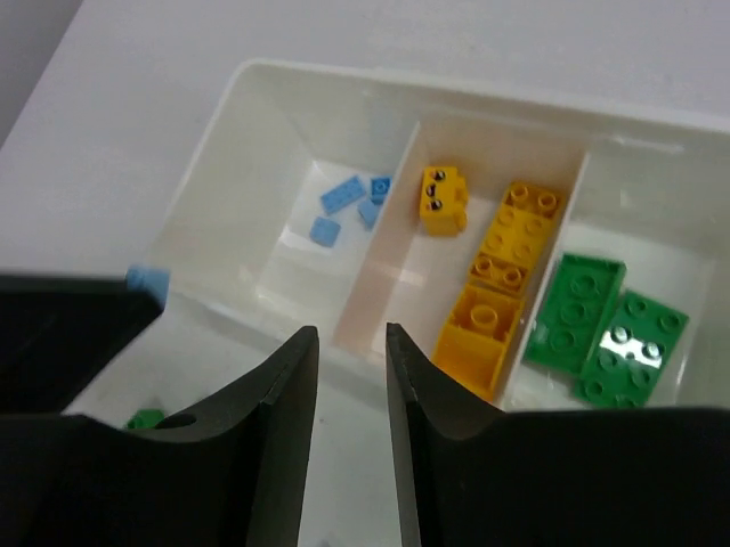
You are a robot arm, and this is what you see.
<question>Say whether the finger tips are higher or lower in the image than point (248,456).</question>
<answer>Higher.</answer>
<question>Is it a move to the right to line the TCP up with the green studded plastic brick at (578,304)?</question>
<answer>Yes.</answer>
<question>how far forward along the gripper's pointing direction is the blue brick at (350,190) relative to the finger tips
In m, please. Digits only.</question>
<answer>0.17</answer>
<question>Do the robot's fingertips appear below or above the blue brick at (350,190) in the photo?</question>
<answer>Below.</answer>
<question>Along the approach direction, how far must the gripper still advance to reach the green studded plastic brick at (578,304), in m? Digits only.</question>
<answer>0.06</answer>
